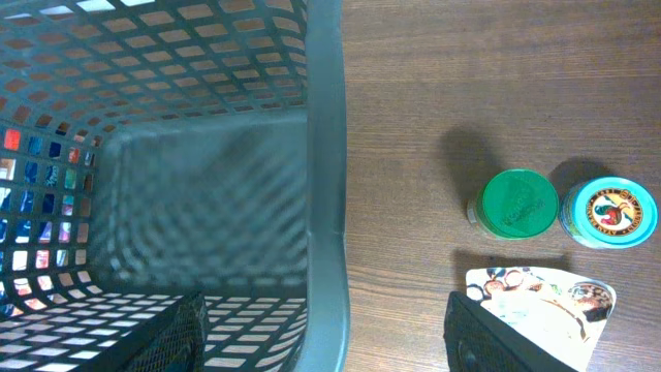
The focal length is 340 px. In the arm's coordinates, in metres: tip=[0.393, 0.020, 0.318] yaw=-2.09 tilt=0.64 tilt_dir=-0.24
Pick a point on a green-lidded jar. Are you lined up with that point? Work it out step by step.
Green-lidded jar: pixel (512, 208)
Going straight down, the gripper lands at: (382, 262)
Gap right in the image ≈ 0.126 m
Gap up in the image ≈ 0.054 m
Image right, in the arm's axes = (cos(yaw), sin(yaw)) = (cos(-2.09), sin(-2.09)) = (-0.496, -0.868)
Image up, in the arm's axes = (-sin(yaw), cos(yaw)) = (0.868, -0.496)
Move = gap right * image right + gap up * image up = 0.126 * (-0.496, -0.868) + 0.054 * (0.868, -0.496) = (-0.016, -0.136) m
Target = tip + move = (0.393, 0.020) + (-0.016, -0.136) = (0.377, -0.116) m
Distance to move = sqrt((-0.016)^2 + (-0.136)^2) = 0.137 m
Lined up (within 0.02 m)? 0.137 >= 0.02, so no
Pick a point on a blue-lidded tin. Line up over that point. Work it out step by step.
Blue-lidded tin: pixel (609, 212)
Going straight down, the gripper lands at: (382, 262)
Gap right in the image ≈ 0.233 m
Gap up in the image ≈ 0.055 m
Image right, in the arm's axes = (cos(yaw), sin(yaw)) = (cos(-2.09), sin(-2.09)) = (-0.496, -0.868)
Image up, in the arm's axes = (-sin(yaw), cos(yaw)) = (0.868, -0.496)
Move = gap right * image right + gap up * image up = 0.233 * (-0.496, -0.868) + 0.055 * (0.868, -0.496) = (-0.068, -0.230) m
Target = tip + move = (0.393, 0.020) + (-0.068, -0.230) = (0.325, -0.210) m
Distance to move = sqrt((-0.068)^2 + (-0.230)^2) = 0.240 m
Lined up already (within 0.02 m)? 0.240 >= 0.02, so no
